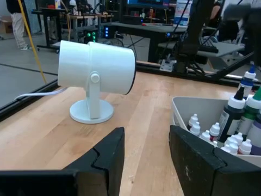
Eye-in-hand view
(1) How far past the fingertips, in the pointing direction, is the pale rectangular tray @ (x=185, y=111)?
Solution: Roughly 10 inches ahead of the tips.
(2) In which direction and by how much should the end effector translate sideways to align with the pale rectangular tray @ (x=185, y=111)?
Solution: Close to 4 inches right.
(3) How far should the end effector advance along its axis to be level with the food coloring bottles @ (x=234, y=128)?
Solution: 8 inches along the approach axis.
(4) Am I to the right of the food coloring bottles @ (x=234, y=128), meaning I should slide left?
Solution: Nope.
